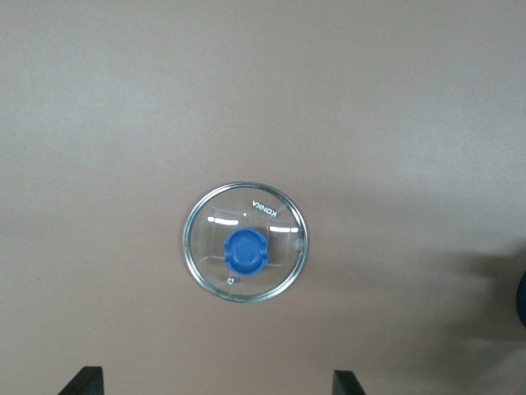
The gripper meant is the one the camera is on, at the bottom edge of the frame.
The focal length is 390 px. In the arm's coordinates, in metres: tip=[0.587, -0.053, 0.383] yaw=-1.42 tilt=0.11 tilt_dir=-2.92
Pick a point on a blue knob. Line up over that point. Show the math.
Blue knob: at (245, 245)
Spot straight below the gripper: (232, 243)
Error right in the image ≈ 0.016 m
Error up in the image ≈ -0.003 m
Image right, in the arm's axes = (cos(yaw), sin(yaw)) = (cos(-1.42), sin(-1.42)) = (0.150, -0.989)
Image up, in the arm's axes = (-sin(yaw), cos(yaw)) = (0.989, 0.150)
Move = error right · image right + error up · image up = 0.016 · (0.150, -0.989) + (-0.003) · (0.989, 0.150) = (-0.001, -0.016) m
Goal = tip + move = (0.587, -0.053) + (-0.001, -0.016) = (0.586, -0.069) m
Length of the move = √((-0.001)² + (-0.016)²) = 0.016 m
Already lined up (within 0.02 m)? 0.016 < 0.02, so yes
